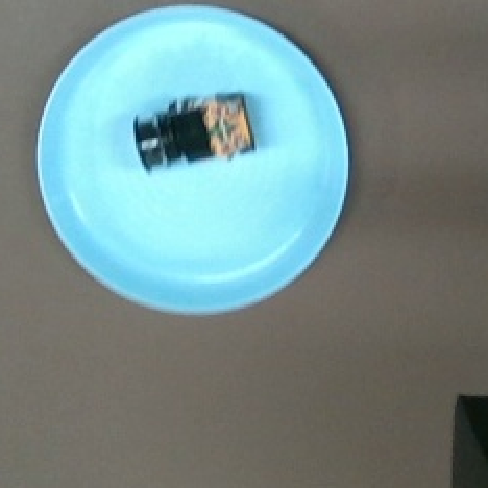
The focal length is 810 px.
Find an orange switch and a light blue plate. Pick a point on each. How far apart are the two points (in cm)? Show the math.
Orange switch: at (194, 132), depth ≈ 46.5 cm
Light blue plate: at (201, 238), depth ≈ 50.6 cm
Offset in the image plane ≈ 6.6 cm
Depth offset = 50.6 - 46.5 = 4.1 cm
Straight-line distance = sqrt(offset in the image plane^2 + depth offset^2) = sqrt(6.6^2 + 4.1^2) = 7.8 cm
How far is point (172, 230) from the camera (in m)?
0.506
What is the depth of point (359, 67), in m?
0.486
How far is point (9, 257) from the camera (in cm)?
51.8
